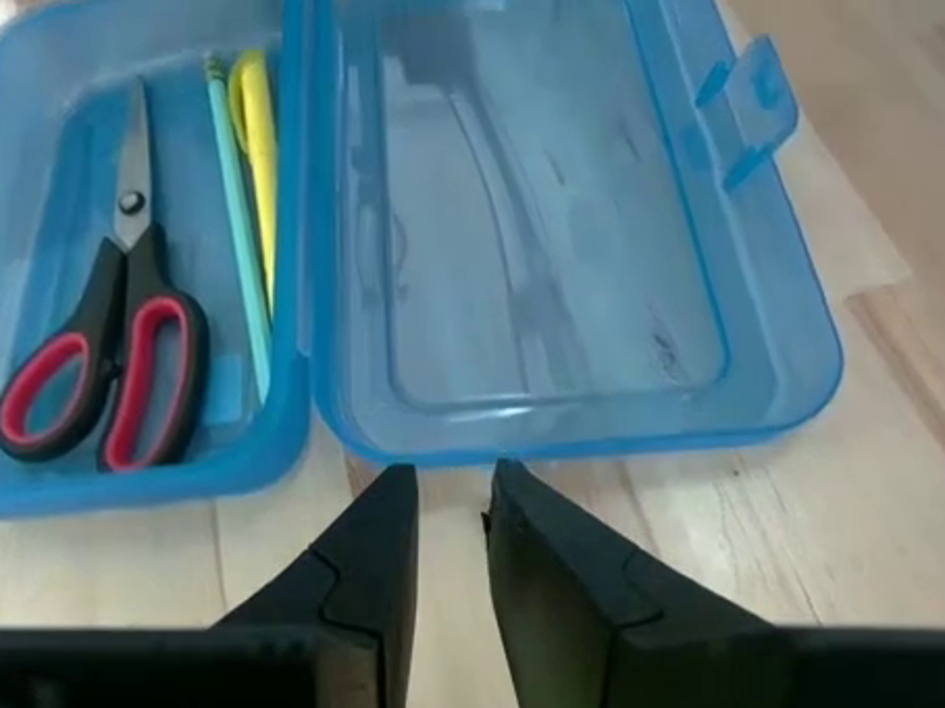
To withdraw sideways from the yellow pen @ x=248, y=82, should the gripper move to the left or to the right?
(A) left (B) right
Answer: B
Moving the gripper left: does that take it toward the teal pencil @ x=236, y=194?
(A) No (B) Yes
Answer: B
Spatially speaking, is the red-handled scissors @ x=134, y=302 on the right-hand side of the gripper?
(A) Yes (B) No
Answer: B
vertically in the picture, does the yellow pen @ x=248, y=82 go down or up to reach the teal pencil @ x=236, y=194?
(A) up (B) down
Answer: B
In the photo, compared with the yellow pen @ x=248, y=82, is the red-handled scissors @ x=134, y=302 down or up?
(A) up (B) down
Answer: B
